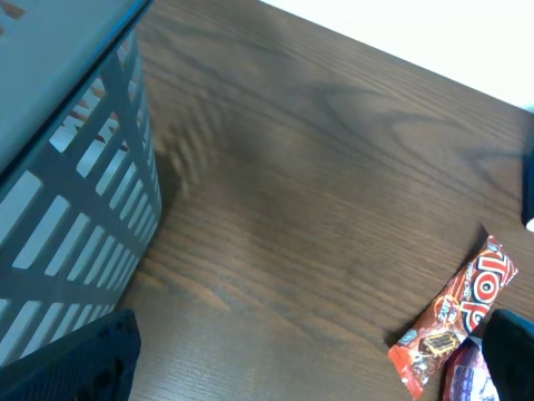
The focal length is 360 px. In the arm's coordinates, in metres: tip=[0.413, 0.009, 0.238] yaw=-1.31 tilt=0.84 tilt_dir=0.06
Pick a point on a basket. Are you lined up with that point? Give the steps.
Basket: pixel (57, 188)
Spot straight below the gripper: (246, 334)
Gap right in the image ~ -0.088 m
Gap up in the image ~ 0.049 m
Image right, in the arm's axes = (cos(yaw), sin(yaw)) = (cos(-1.31), sin(-1.31)) = (0.258, -0.966)
Image up, in the arm's axes = (-sin(yaw), cos(yaw)) = (0.966, 0.258)
Move = gap right * image right + gap up * image up = -0.088 * (0.258, -0.966) + 0.049 * (0.966, 0.258) = (0.025, 0.098) m
New position = tip + move = (0.413, 0.009) + (0.025, 0.098) = (0.438, 0.107) m
Distance to move = sqrt(0.025**2 + 0.098**2) = 0.101 m
Lined up (within 0.02 m)? 0.101 >= 0.02, so no
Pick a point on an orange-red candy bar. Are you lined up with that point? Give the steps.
Orange-red candy bar: pixel (457, 310)
Spot straight below the gripper: (246, 334)
Gap right in the image ~ 0.198 m
Gap up in the image ~ 0.024 m
Image right, in the arm's axes = (cos(yaw), sin(yaw)) = (cos(-1.31), sin(-1.31)) = (0.258, -0.966)
Image up, in the arm's axes = (-sin(yaw), cos(yaw)) = (0.966, 0.258)
Move = gap right * image right + gap up * image up = 0.198 * (0.258, -0.966) + 0.024 * (0.966, 0.258) = (0.074, -0.185) m
New position = tip + move = (0.413, 0.009) + (0.074, -0.185) = (0.487, -0.176) m
Distance to move = sqrt(0.074**2 + (-0.185)**2) = 0.199 m
Lined up (within 0.02 m)? 0.199 >= 0.02, so no
